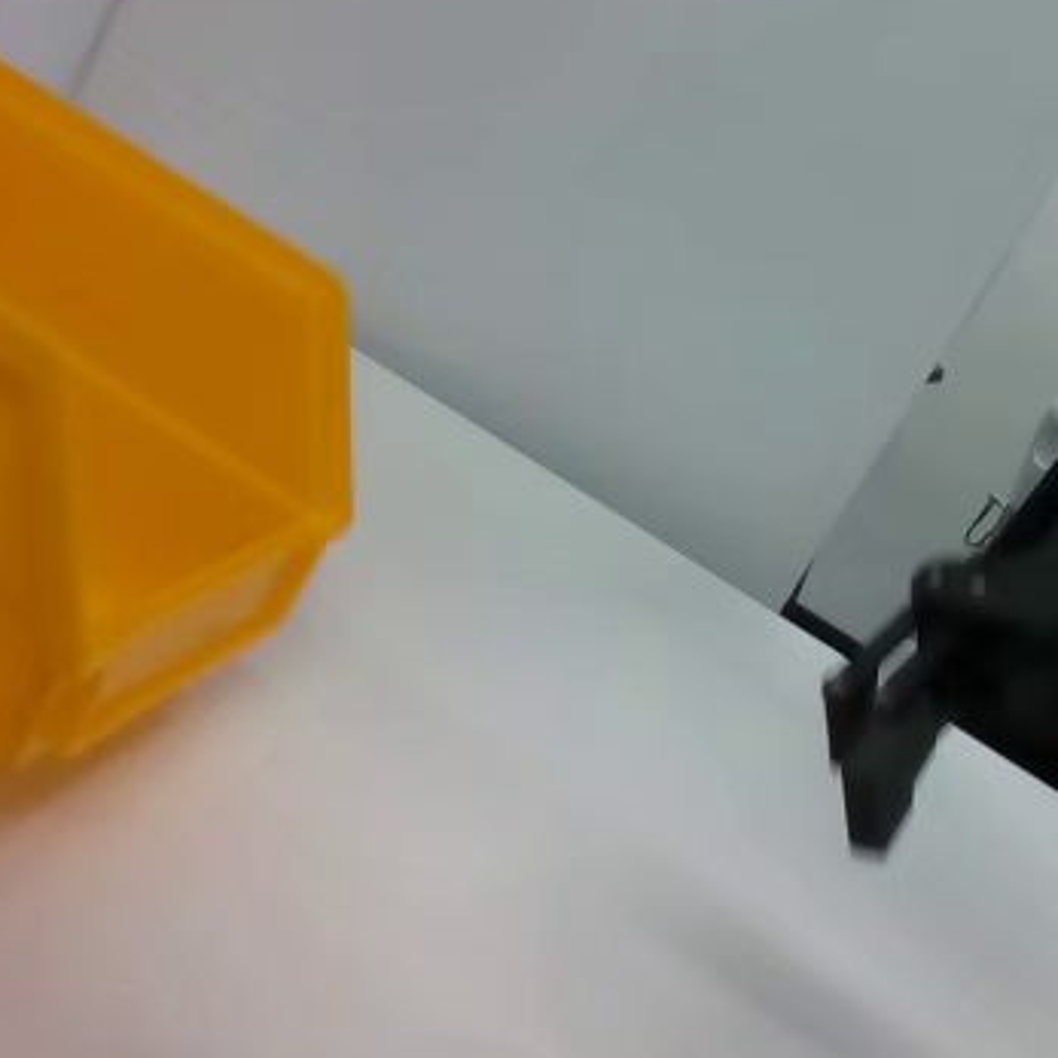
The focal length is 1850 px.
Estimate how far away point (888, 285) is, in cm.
81.8
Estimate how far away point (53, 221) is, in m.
0.513
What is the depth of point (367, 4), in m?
0.805
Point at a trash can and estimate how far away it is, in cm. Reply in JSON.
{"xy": [19, 468], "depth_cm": 39.2}
